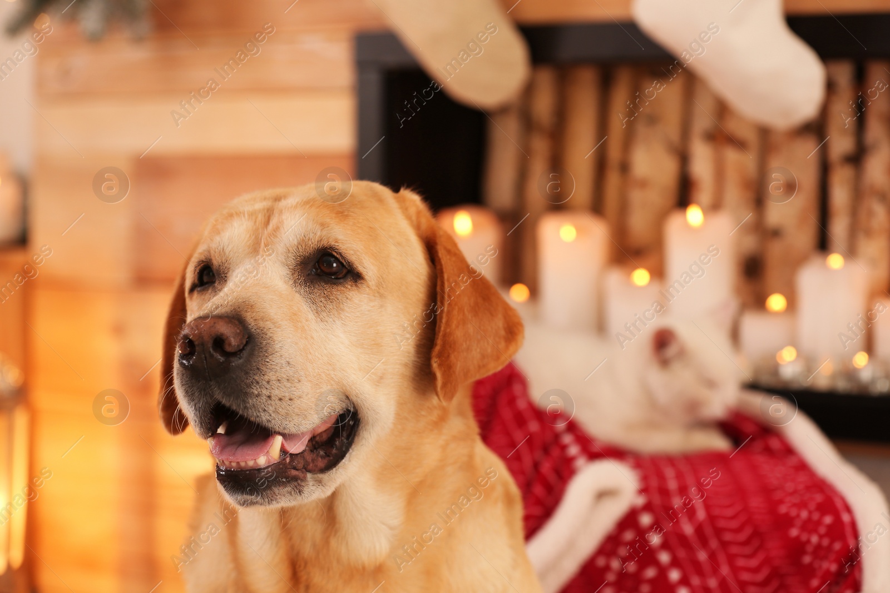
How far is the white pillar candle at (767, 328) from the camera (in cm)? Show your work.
Edge pixels: (739, 345), (794, 314)
Actual span ≈ 21.7 cm
Apparent span = √((794 − 739)² + (345 − 314)²) = 63 px
Focal length ≈ 670 px
Depth = focal length × actual span / apparent span = 670 × 21.7 / 63 = 230.8 cm
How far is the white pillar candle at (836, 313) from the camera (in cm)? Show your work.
Edge pixels: (834, 253), (833, 359)
Actual span ≈ 34.7 cm
Apparent span = √((834 − 833)² + (359 − 253)²) = 106 px
Depth = focal length × actual span / apparent span = 670 × 34.7 / 106 = 219.3 cm
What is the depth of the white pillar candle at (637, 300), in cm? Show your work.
Edge pixels: (620, 266), (620, 346)
Actual span ≈ 26.7 cm
Apparent span = 346 − 266 = 80 px
Depth = focal length × actual span / apparent span = 670 × 26.7 / 80 = 223.6 cm
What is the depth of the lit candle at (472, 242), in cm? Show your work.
Edge pixels: (443, 209), (498, 283)
Actual span ≈ 31.0 cm
Apparent span = √((498 − 443)² + (283 − 209)²) = 92 px
Depth = focal length × actual span / apparent span = 670 × 31.0 / 92 = 225.8 cm
